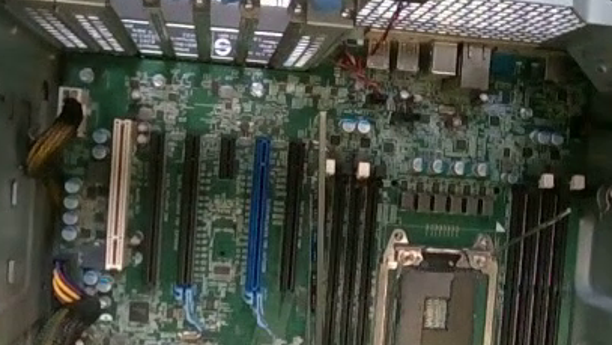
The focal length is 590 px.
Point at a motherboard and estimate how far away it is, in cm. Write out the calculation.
Pixel: (375, 219)
Opposite edges: (56, 253), (573, 239)
Size in the image = sqrt((573 - 56)^2 + (253 - 239)^2) = 517 px
Physical size ≈ 32.0 cm
Depth = focal length * physical size / size in the image = 590 * 32.0 / 517 = 36.5 cm
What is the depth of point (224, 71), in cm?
35.3
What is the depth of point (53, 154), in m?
0.281
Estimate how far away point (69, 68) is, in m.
0.344
